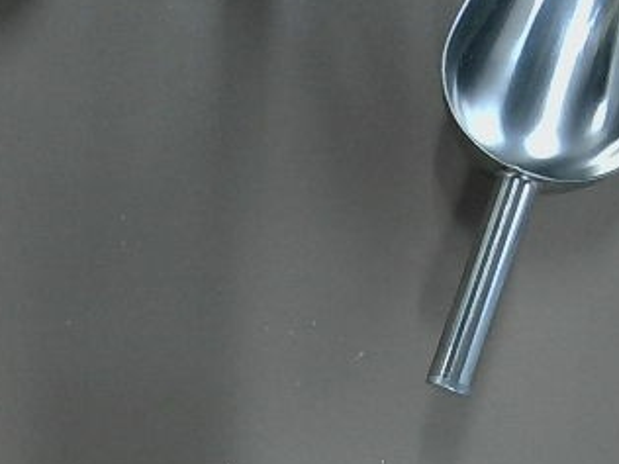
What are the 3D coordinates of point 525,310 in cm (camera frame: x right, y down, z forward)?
(10.0, 3.6, 41.6)

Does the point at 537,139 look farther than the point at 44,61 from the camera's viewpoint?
No

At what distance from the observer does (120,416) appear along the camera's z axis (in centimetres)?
41.4

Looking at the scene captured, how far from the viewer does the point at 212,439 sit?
0.412 m

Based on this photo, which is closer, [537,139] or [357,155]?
[537,139]

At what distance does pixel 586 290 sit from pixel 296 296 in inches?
5.29

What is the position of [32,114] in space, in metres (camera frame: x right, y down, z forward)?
(-0.130, -0.055, 0.431)

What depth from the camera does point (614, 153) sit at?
386mm

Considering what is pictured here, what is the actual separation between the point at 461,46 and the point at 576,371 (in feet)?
0.513

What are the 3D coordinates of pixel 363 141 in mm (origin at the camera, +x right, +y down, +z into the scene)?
(25, -42, 427)

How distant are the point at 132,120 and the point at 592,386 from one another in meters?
0.247

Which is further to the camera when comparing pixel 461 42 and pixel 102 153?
pixel 102 153

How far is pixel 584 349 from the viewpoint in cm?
41.3

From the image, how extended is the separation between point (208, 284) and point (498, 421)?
14.8cm

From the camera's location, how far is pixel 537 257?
1.373 ft

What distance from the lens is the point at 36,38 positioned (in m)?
0.436

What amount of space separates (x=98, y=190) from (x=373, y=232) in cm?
12.9

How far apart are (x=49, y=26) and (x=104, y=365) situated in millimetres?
162

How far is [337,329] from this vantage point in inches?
16.40

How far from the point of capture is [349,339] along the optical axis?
416 mm

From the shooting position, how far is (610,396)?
410 millimetres
